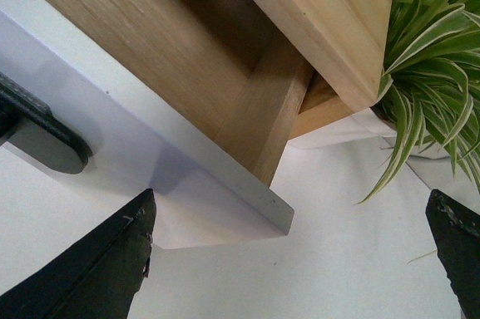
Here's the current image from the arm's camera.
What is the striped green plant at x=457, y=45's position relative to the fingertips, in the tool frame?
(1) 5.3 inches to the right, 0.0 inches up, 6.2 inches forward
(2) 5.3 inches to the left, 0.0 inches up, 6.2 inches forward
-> (1)
